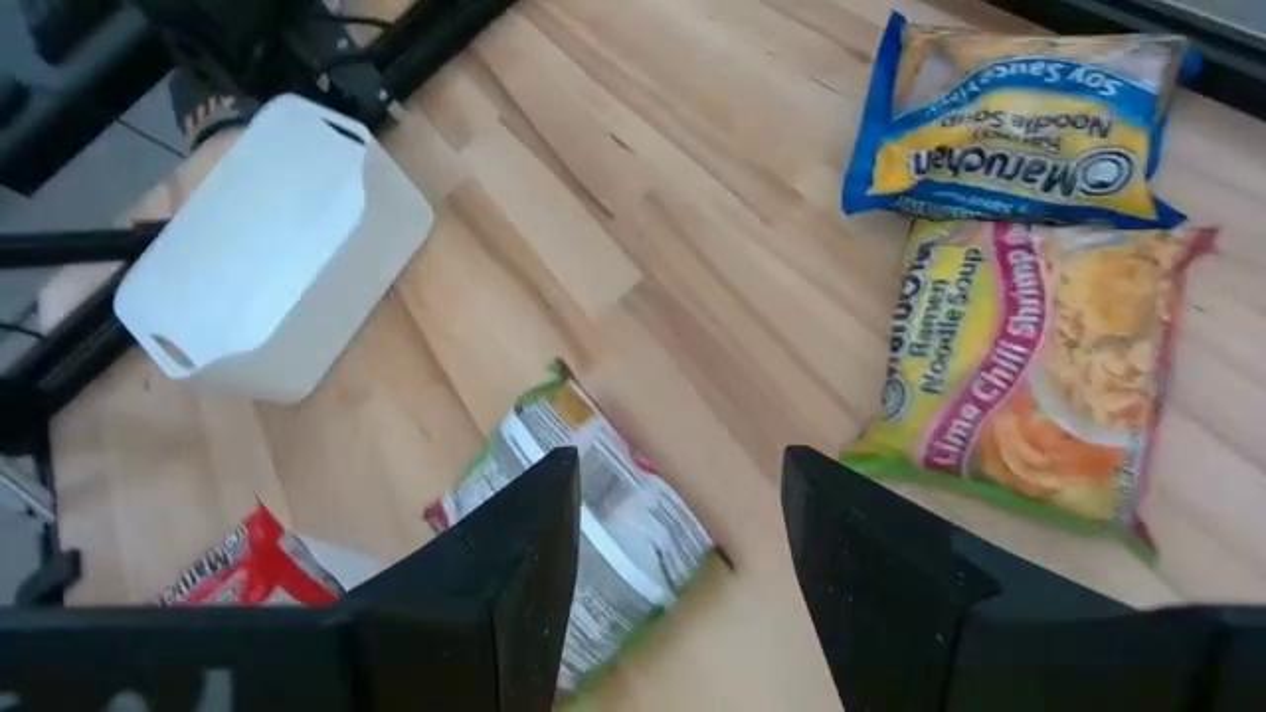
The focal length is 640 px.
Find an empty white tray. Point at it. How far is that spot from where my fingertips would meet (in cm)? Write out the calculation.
Where the fingertips would meet: pixel (688, 470), depth ≈ 10.9 cm
Empty white tray: pixel (277, 250), depth ≈ 49.6 cm
Ahead = object depth − fingertip depth = 49.6 − 10.9 = 38.7 cm
Right of the fingertips ≈ -28.1 cm
Down from the fingertips ≈ -10.5 cm
Straight-line distance = √(ahead² + right² + down²) = √(38.7² + (-28.1)² + (-10.5)²) = 49.0 cm
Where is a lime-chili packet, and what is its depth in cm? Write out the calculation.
Position in the image: (1039, 376)
Edges: (991, 499), (1061, 228)
Apparent span = √((1061 − 991)² + (499 − 228)²) = 280 px
Real span ≈ 11.8 cm
Depth = focal length × real span / apparent span = 640 × 11.8 / 280 = 27.0 cm
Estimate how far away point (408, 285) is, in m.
0.456
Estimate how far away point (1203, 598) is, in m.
0.232
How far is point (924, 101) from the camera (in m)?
0.319
